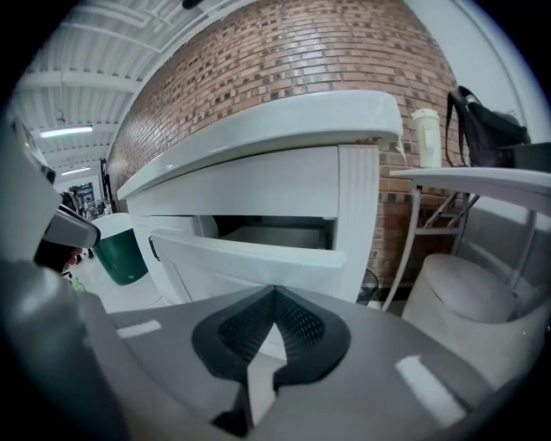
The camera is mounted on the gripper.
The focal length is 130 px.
Prompt: Camera-to-spot at (x=217, y=170) range in cm? A rough figure will do.
Response: Approx. 20 centimetres

Prompt: Tell me the distance between the camera and the spot at (x=333, y=214). Give it in cm. A rough figure will do.
Response: Approx. 16 centimetres

Prompt: The spot at (x=358, y=142) is how far from the camera in cm? A rough figure will do.
Response: Approx. 12 centimetres

Prompt: Work out how far the spot at (x=277, y=101) is from the camera's viewpoint. Give it in cm. A rough figure will do.
Response: Approx. 11 centimetres

Prompt: How far is the spot at (x=284, y=117) from me, looking through this camera in cm? A rough figure will do.
Response: Approx. 12 centimetres

Prompt: Find the real distance, not the image one, between the spot at (x=284, y=117) and the spot at (x=217, y=170). Give it in cm. A rough figure will do.
Response: Approx. 14 centimetres

Prompt: Which is farther away in this picture, the spot at (x=372, y=197) or the spot at (x=165, y=177)?
Response: The spot at (x=165, y=177)

Prompt: Estimate the distance that separates the spot at (x=277, y=101) and the spot at (x=165, y=177). Give it in cm. A rough figure will do.
Response: Approx. 27 centimetres

